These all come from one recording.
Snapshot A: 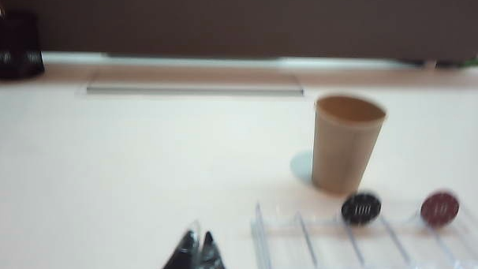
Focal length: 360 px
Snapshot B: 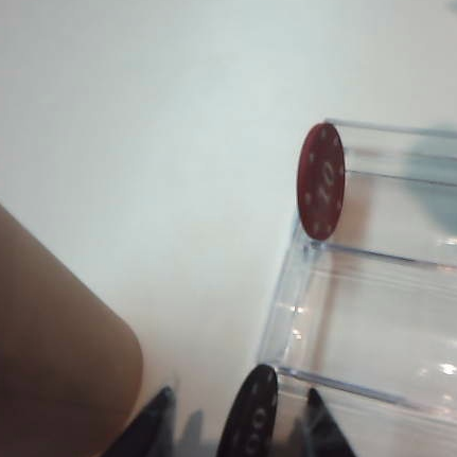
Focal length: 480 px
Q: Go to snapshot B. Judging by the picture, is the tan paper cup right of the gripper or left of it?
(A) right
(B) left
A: (B)
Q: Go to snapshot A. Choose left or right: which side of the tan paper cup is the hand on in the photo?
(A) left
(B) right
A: (A)
